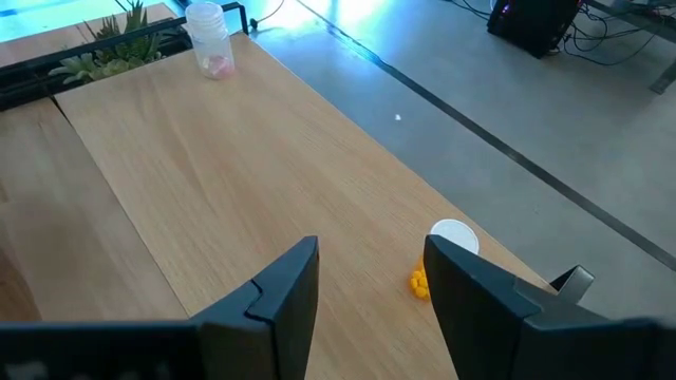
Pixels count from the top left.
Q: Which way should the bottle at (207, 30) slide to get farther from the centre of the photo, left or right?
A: left
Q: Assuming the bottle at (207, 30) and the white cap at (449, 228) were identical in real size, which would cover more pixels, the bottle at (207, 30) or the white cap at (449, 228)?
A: the white cap
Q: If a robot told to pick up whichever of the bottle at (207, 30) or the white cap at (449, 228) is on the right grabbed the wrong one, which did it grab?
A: the bottle
